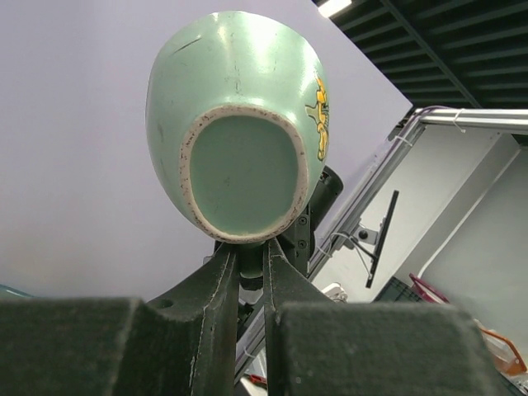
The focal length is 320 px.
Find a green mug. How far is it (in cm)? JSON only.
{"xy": [237, 101], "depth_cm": 9.3}
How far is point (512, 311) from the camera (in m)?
2.11
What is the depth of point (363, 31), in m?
2.66
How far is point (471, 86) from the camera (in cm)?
240.4
